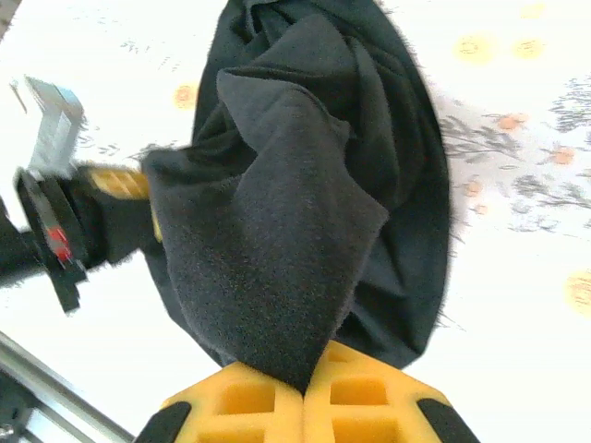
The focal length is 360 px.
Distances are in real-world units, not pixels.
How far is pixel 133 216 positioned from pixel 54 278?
6.0 centimetres

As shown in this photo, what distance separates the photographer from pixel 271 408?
7.1 cm

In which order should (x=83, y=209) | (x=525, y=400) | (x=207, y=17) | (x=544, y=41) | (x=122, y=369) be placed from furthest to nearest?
(x=207, y=17) > (x=122, y=369) > (x=544, y=41) > (x=525, y=400) > (x=83, y=209)

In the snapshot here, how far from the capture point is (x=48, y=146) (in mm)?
187

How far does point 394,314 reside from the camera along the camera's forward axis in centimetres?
27.1

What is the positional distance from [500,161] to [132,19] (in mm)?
455

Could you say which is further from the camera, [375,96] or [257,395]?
[375,96]

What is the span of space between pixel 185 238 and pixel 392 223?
217 millimetres

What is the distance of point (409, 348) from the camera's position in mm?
268

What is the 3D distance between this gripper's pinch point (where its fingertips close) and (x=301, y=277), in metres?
0.03

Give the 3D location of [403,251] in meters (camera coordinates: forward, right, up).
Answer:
(0.279, 0.081, -0.023)

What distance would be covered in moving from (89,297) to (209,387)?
37.2cm

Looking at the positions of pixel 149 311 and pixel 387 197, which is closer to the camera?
pixel 387 197

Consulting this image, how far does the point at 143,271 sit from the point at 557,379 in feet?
1.18

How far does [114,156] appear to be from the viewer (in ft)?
1.34

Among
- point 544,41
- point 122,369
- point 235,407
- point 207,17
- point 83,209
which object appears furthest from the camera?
point 207,17

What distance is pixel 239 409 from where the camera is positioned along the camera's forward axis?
7.1cm

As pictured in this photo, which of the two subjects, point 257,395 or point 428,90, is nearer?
point 257,395

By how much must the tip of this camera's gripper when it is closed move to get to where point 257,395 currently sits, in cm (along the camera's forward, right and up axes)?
(-2.1, -0.9, 0.1)

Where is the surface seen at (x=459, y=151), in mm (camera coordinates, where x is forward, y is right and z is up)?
(299, 134, 58)

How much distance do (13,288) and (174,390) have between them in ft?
0.80

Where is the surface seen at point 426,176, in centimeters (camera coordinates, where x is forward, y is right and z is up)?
(28.6, 10.2, 3.5)

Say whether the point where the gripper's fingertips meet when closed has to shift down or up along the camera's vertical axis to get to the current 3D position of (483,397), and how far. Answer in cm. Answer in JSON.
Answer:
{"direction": "down", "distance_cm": 9.1}

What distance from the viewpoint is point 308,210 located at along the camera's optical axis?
9.2 centimetres

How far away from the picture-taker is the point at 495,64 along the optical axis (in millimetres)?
306

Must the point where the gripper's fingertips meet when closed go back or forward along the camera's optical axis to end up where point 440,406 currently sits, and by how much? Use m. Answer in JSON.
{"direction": "back", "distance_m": 0.032}

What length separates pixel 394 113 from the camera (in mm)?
292
